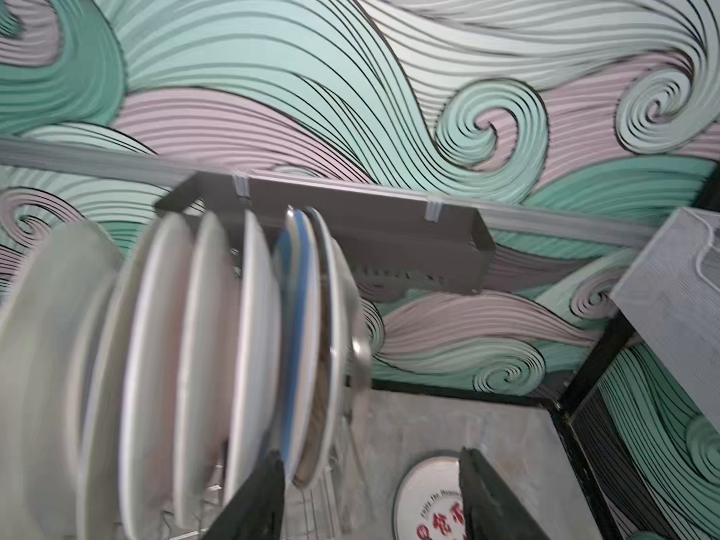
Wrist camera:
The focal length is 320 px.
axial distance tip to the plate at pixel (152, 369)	5.7 centimeters
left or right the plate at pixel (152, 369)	left
